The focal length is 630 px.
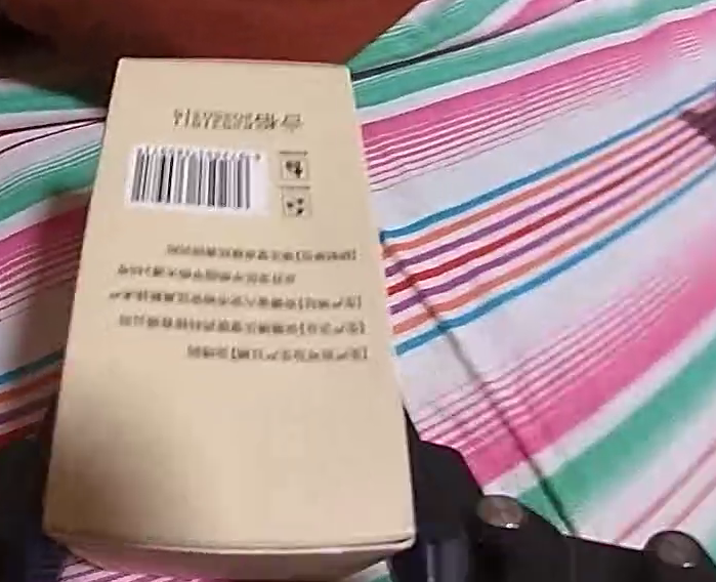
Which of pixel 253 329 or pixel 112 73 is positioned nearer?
pixel 253 329

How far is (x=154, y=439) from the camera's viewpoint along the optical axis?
8.0 cm

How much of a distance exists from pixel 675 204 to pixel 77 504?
0.212 meters

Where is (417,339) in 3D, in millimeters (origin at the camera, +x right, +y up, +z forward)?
(15, -12, 159)

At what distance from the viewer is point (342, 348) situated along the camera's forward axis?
92 mm

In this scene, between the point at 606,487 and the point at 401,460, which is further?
the point at 606,487

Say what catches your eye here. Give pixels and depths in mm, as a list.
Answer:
- cream cardboard box [229,317]: 91 mm
- striped tablecloth [598,327]: 173 mm

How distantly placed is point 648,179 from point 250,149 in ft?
0.542

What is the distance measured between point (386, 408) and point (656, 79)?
229mm

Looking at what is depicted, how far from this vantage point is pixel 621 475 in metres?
0.151

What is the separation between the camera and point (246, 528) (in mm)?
77

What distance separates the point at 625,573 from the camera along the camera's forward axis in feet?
0.260

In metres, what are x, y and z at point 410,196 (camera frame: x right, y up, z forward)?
(0.016, 0.027, 0.182)

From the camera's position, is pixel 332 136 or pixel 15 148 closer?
pixel 332 136

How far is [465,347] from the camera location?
16.0cm

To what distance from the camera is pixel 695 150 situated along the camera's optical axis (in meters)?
0.227

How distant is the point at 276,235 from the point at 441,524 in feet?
0.168

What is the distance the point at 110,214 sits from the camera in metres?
0.095
